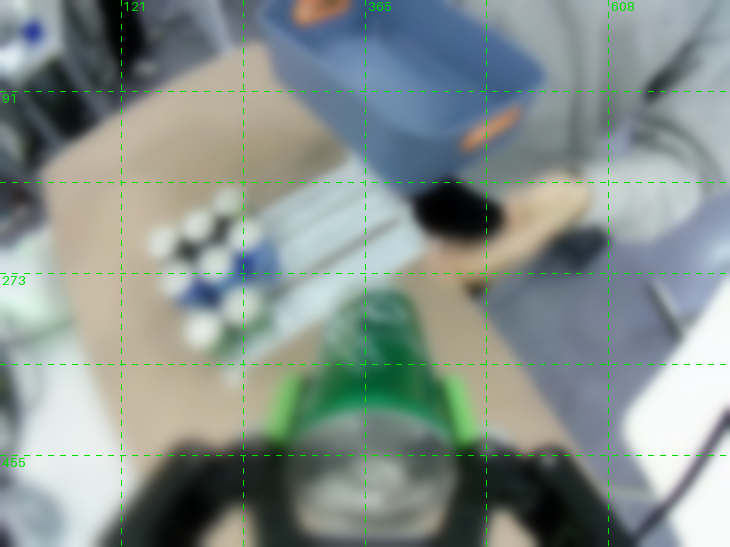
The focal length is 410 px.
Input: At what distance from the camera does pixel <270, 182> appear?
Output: approximately 0.687 meters
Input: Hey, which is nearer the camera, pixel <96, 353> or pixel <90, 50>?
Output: pixel <96, 353>
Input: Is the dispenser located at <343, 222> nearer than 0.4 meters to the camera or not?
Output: nope
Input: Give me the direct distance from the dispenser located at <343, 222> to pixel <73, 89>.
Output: approximately 2.048 meters
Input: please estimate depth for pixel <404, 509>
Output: approximately 0.105 meters
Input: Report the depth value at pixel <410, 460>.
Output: approximately 0.101 meters
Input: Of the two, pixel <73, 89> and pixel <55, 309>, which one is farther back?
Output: pixel <73, 89>
